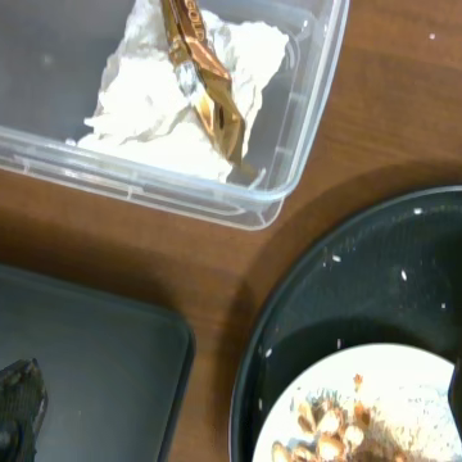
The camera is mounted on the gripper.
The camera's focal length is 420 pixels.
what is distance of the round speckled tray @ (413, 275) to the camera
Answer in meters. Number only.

0.320

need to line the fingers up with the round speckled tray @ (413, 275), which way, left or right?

right

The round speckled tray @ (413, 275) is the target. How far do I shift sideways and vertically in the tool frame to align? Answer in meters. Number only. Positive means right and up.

[0.125, -0.099]

